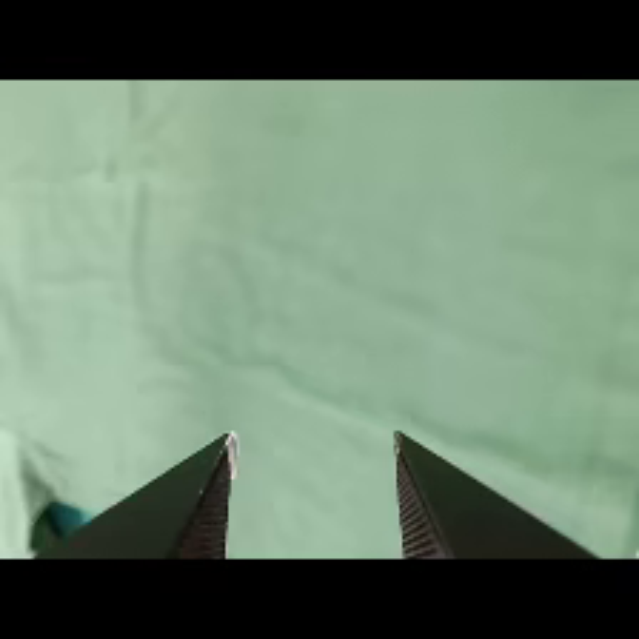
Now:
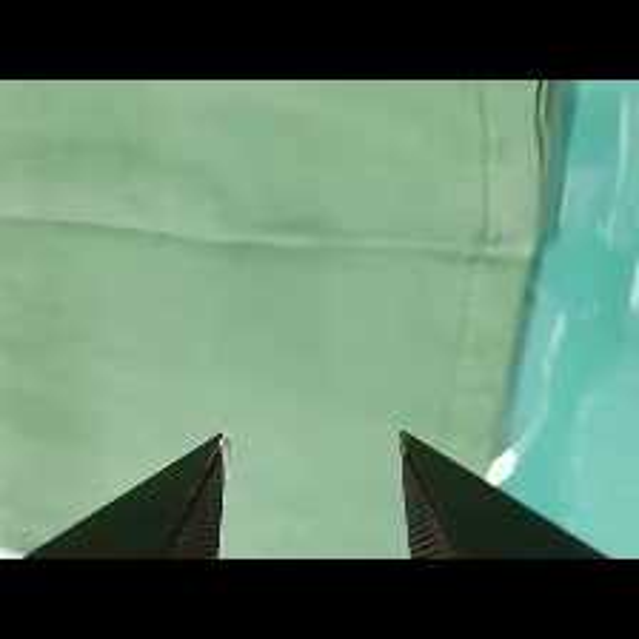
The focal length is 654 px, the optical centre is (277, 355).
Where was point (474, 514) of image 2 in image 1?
on the gripper
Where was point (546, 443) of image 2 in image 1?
out of view
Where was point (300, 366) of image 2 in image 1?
hidden
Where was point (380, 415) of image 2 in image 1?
hidden
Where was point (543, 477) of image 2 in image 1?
out of view
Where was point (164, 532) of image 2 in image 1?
on the gripper
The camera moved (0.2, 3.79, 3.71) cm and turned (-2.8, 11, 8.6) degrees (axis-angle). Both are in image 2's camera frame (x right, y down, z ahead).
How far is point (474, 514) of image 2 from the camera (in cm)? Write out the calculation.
Match in image 1: it moves with the camera, so can't triangulate
Depth ≈ 11.9 cm
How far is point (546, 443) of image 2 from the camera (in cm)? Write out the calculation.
Match in image 1: out of view, so can't triangulate
Depth ≈ 30.0 cm
